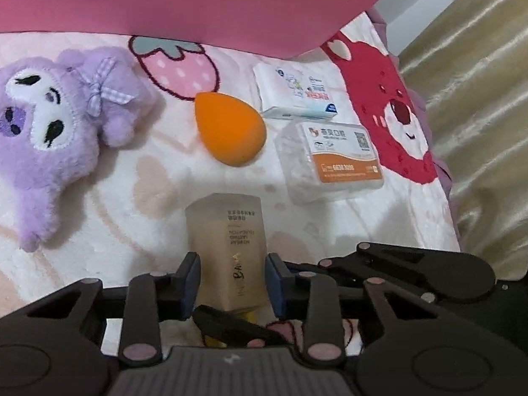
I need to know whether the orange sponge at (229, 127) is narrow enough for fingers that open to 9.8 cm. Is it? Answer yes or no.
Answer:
yes
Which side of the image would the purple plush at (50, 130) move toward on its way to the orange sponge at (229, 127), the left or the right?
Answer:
right
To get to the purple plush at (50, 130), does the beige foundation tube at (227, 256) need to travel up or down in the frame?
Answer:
up
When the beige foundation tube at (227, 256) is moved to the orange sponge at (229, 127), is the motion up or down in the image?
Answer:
up
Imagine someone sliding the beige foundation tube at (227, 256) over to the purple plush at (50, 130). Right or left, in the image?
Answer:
left
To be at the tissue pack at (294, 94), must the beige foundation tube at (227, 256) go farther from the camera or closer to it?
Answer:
farther
